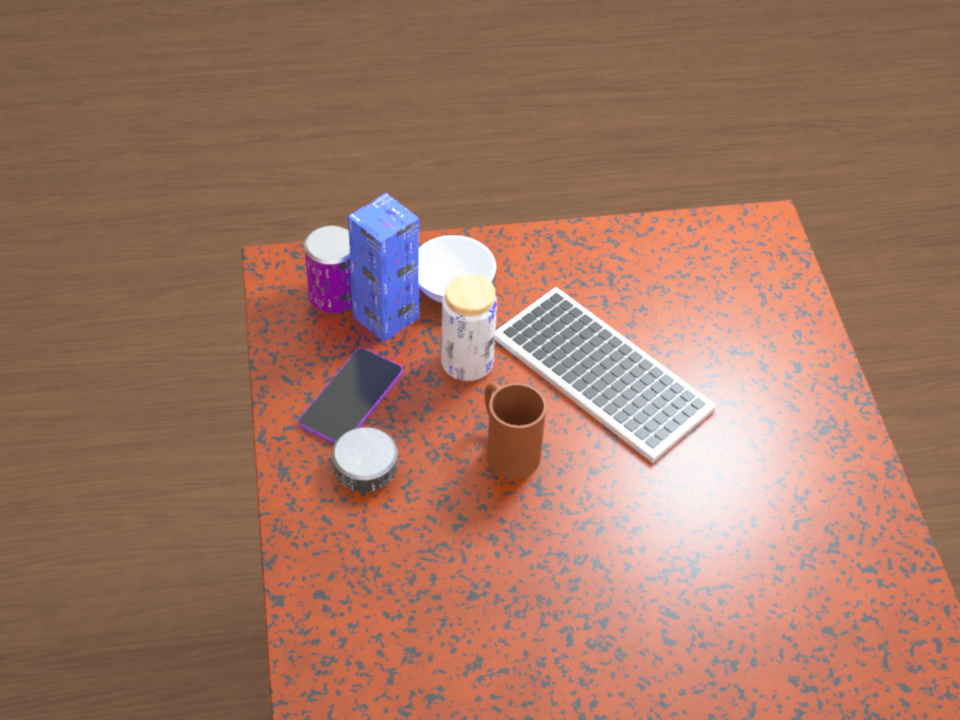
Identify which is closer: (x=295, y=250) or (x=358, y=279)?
(x=358, y=279)

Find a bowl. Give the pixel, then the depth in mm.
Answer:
(451, 263), 2127 mm

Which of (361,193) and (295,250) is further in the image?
(361,193)

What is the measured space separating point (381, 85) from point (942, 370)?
155.0 cm

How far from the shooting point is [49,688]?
101.47 inches

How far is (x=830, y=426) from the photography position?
1965 mm

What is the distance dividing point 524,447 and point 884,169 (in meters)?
2.016

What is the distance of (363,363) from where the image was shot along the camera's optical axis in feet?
6.564

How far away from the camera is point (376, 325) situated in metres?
2.025

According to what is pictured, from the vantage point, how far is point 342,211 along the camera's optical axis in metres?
3.381

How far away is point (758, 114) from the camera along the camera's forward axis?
365.2cm

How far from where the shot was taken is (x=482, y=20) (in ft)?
12.683

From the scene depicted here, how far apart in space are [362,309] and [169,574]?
3.120 feet

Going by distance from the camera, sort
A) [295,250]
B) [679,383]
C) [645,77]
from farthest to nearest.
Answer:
[645,77], [295,250], [679,383]

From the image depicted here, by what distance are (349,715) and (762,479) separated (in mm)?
628

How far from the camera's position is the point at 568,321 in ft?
6.728

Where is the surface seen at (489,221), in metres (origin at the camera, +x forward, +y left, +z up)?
(3.374, -0.022, 0.324)

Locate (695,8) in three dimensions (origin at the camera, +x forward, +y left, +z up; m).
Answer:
(3.929, -0.587, 0.957)

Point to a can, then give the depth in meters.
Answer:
(365, 459), 1.862 meters
